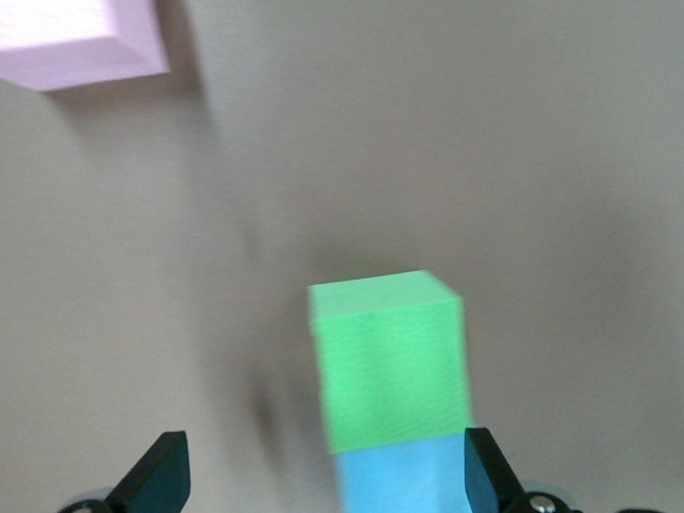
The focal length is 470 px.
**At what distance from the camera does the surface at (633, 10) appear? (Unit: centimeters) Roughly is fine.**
23 cm

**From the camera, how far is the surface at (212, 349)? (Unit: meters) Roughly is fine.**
0.25 m

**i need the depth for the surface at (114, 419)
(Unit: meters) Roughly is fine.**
0.25 m

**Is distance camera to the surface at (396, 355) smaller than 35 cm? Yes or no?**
Yes

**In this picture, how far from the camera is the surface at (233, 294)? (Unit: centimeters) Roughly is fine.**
24 cm

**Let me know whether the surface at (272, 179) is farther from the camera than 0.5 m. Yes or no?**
No

